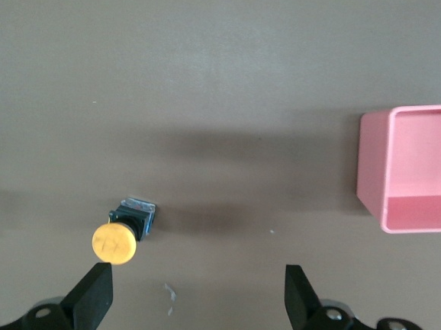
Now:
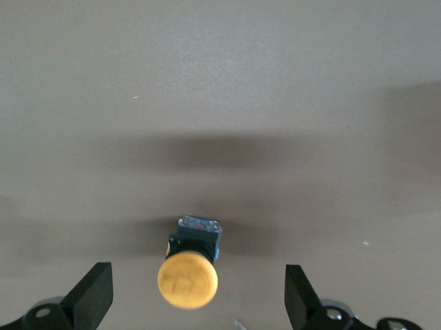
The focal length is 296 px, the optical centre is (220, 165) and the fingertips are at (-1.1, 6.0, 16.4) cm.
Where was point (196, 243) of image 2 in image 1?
[128, 218]
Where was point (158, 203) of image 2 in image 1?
[107, 186]
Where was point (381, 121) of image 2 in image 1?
[286, 135]
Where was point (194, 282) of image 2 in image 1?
[118, 244]
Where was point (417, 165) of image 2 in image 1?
[313, 172]
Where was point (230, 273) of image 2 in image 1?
[163, 246]
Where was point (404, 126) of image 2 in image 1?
[304, 141]
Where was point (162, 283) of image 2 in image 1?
[95, 244]
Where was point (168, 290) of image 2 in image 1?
[99, 249]
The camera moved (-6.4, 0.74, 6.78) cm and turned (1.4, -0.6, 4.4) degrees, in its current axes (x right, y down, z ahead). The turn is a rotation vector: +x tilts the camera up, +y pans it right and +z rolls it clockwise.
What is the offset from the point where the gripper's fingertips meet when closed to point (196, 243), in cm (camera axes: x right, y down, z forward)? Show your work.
Match in image 1: (128, 218)
Lens distortion: small
Corrected for the turn = (128, 218) rotated by (-1.4, 0.6, -4.4) degrees = (136, 232)
Parallax in x = 136 - 196 = -60 px
Pixels from centre = 136 - 220 = -84 px
Depth = (focal length × move right - pixels from centre × move ahead) / parallax = (296 × (-6.4) - (-84) × 6.78) / (-60) = (-1894.4 - (-569.52)) / (-60) = -1324.88 / (-60) = 22.1 cm
Right of the camera = (x - centre x) × depth / focal length = (196 - 220) × 22.1 / 296 = -1.8 cm
Down from the camera = (y - centre y) × depth / focal length = (243 - 165) × 22.1 / 296 = 5.8 cm
From the fingertips = (right, down, depth) - fingertips = (-1.8, 5.8, 22.1) - (-1.1, 6.0, 16.4) = (-0.7, -0.2, 5.7) cm
Would closing now pinch that exact spot? no
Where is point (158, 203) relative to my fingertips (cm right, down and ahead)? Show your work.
Match in image 1: (107, 186)
Lens distortion: small
Corrected for the turn = (107, 186) rotated by (-1.4, 0.6, -4.4) degrees = (112, 202)
Parallax in x = 112 - 158 = -46 px
Pixels from centre = 112 - 220 = -108 px
Depth = (focal length × move right - pixels from centre × move ahead) / parallax = (296 × (-6.4) - (-108) × 6.78) / (-46) = (-1894.4 - (-732.24)) / (-46) = -1162.16 / (-46) = 25.3 cm
Right of the camera = (x - centre x) × depth / focal length = (158 - 220) × 25.3 / 296 = -5.3 cm
Down from the camera = (y - centre y) × depth / focal length = (203 - 165) × 25.3 / 296 = 3.2 cm
From the fingertips = (right, down, depth) - fingertips = (-5.3, 3.2, 25.3) - (-1.1, 6.0, 16.4) = (-4.2, -2.8, 8.9) cm
Would closing now pinch that exact spot? no
